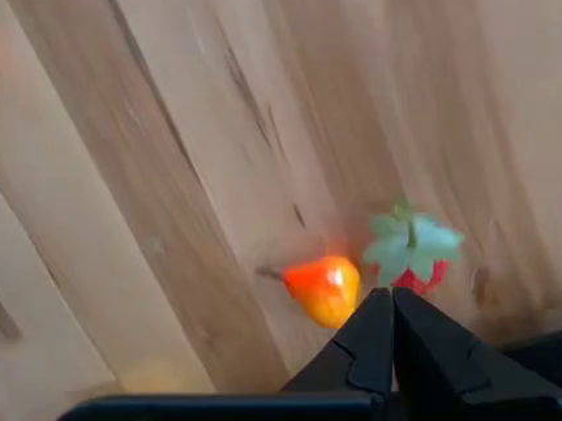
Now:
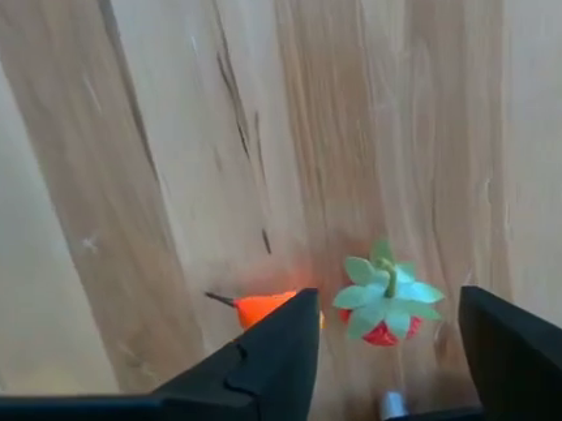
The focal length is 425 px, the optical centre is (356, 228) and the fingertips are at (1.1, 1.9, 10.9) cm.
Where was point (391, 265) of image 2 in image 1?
[410, 218]
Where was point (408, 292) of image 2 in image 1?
[430, 239]
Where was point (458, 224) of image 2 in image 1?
[470, 170]
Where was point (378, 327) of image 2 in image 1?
[405, 275]
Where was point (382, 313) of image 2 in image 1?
[407, 261]
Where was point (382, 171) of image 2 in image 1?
[389, 134]
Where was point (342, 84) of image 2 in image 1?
[337, 64]
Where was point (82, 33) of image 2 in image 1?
[119, 71]
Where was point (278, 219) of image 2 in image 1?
[306, 196]
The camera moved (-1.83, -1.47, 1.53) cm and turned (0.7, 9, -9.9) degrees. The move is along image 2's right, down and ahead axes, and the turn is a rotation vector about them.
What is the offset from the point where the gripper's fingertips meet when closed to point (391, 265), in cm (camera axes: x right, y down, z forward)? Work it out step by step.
In image 1: (410, 218)
Lens distortion: small
Corrected for the turn = (410, 218) rotated by (-0.7, -9, 9.9) degrees = (344, 227)
Parallax in x = 344 - 391 = -47 px
Pixels from centre = 344 - 356 = -12 px
Depth = (focal length * move right - pixels from centre * move ahead) / parallax = (425 * (-1.83) - (-12) * 1.53) / (-47) = (-777.75 - (-18.36)) / (-47) = -759.39 / (-47) = 16.2 cm
Right of the camera = (x - centre x) * depth / focal length = (391 - 356) * 16.2 / 425 = 1.3 cm
Down from the camera = (y - centre y) * depth / focal length = (265 - 228) * 16.2 / 425 = 1.4 cm
From the fingertips = (right, down, depth) - fingertips = (1.3, 1.4, 16.2) - (1.1, 1.9, 10.9) = (0.2, -0.5, 5.3) cm
If I closed now, would that point be between the fingertips? no
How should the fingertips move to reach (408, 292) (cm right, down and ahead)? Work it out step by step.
In image 1: (430, 239)
Lens distortion: small
Corrected for the turn = (430, 239) rotated by (-0.7, -9, 9.9) degrees = (359, 251)
Parallax in x = 359 - 408 = -49 px
Pixels from centre = 359 - 356 = 3 px
Depth = (focal length * move right - pixels from centre * move ahead) / parallax = (425 * (-1.83) - 3 * 1.53) / (-49) = (-777.75 - 4.59) / (-49) = -782.34 / (-49) = 16.0 cm
Right of the camera = (x - centre x) * depth / focal length = (408 - 356) * 16.0 / 425 = 2.0 cm
Down from the camera = (y - centre y) * depth / focal length = (292 - 228) * 16.0 / 425 = 2.4 cm
From the fingertips = (right, down, depth) - fingertips = (2.0, 2.4, 16.0) - (1.1, 1.9, 10.9) = (0.9, 0.5, 5.1) cm
If I closed now, would that point be between the fingertips? no
